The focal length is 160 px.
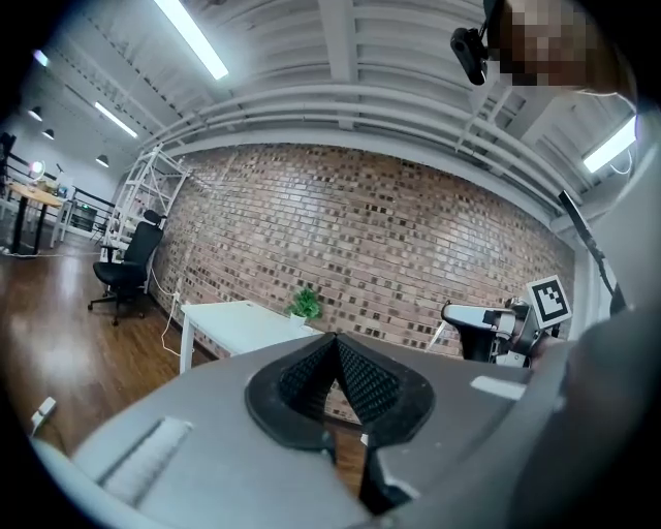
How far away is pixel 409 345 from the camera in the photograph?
96.9 centimetres

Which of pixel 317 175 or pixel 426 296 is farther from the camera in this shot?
pixel 317 175

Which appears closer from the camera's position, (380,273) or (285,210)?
(380,273)

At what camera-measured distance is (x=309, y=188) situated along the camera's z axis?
1282mm

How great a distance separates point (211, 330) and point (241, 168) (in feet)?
5.523

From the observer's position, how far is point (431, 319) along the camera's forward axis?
0.979 metres

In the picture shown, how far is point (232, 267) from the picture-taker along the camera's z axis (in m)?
1.250

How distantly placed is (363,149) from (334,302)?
1.409 meters

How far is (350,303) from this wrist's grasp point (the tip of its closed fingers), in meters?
1.007

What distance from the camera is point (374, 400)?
6.3 centimetres

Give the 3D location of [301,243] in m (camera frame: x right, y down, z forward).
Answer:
(-0.248, -0.135, 1.202)

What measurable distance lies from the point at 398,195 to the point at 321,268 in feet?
2.801

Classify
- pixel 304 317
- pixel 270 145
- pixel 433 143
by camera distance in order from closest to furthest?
pixel 304 317, pixel 433 143, pixel 270 145

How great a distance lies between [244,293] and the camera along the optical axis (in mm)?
1193

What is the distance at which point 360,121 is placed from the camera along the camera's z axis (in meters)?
1.102

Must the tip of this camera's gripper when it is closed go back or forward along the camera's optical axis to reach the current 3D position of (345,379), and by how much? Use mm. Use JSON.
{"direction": "back", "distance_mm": 20}

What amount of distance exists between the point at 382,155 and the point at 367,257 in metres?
0.996

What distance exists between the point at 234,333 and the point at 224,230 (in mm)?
1114

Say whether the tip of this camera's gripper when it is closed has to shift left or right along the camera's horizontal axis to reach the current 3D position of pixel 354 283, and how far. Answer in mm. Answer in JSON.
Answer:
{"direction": "right", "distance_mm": 150}

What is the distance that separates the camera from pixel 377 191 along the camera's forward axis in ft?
3.931

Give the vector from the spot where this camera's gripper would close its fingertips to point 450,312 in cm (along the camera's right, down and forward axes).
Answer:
(17.3, 2.7, 8.9)

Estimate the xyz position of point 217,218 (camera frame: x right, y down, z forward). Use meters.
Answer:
(-1.196, -0.436, 1.373)

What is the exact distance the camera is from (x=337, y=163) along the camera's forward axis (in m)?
1.296

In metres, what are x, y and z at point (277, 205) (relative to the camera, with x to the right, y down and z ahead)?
(-0.491, -0.492, 1.295)

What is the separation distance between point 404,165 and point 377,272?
1.007m

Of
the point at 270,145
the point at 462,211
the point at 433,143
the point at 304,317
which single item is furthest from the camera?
the point at 270,145

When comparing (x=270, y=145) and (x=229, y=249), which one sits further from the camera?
(x=270, y=145)
